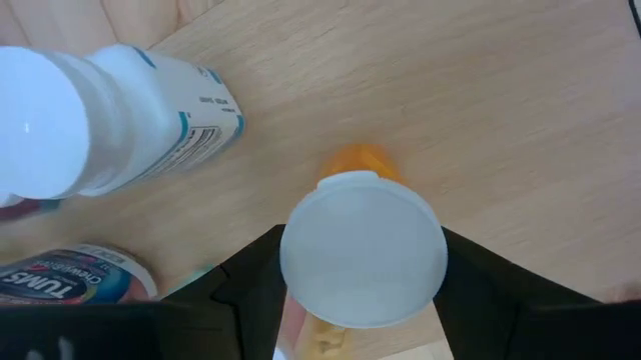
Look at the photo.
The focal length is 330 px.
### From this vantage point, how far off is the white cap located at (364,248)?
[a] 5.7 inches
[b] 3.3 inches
b

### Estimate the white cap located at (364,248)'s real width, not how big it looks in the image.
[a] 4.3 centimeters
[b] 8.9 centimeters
a

